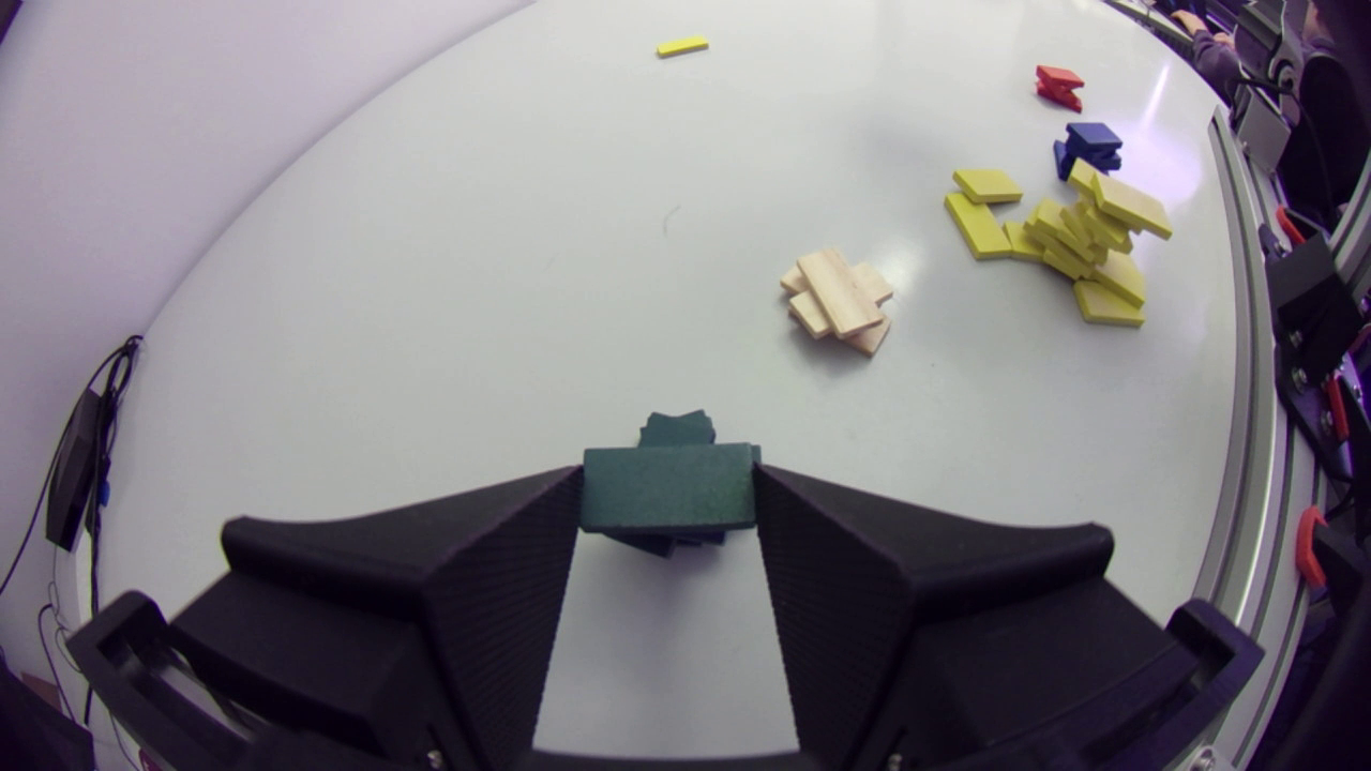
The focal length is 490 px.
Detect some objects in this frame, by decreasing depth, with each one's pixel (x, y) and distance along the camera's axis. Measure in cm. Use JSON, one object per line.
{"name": "yellow wooden block", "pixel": [979, 185], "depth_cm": 20.4}
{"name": "yellow wooden block", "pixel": [977, 224], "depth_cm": 19.6}
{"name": "yellow wooden block", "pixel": [1024, 247], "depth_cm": 18.3}
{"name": "yellow wooden block", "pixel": [803, 306], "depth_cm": 18.2}
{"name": "yellow wooden block", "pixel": [870, 282], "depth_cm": 18.1}
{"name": "yellow wooden block", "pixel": [832, 283], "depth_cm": 18.0}
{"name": "yellow wooden block", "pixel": [1056, 256], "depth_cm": 17.3}

